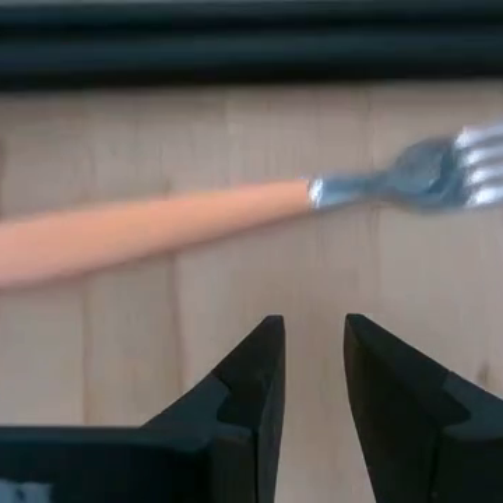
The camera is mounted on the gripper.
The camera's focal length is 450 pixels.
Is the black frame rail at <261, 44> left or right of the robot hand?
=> left
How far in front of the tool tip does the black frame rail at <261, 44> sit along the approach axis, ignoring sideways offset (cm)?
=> 5.1 centimetres
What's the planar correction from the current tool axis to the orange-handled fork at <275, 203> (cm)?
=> 0.7 centimetres left, 2.2 centimetres up
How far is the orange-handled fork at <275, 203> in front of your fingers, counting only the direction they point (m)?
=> 0.043 metres
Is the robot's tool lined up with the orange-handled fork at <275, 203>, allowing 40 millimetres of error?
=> yep
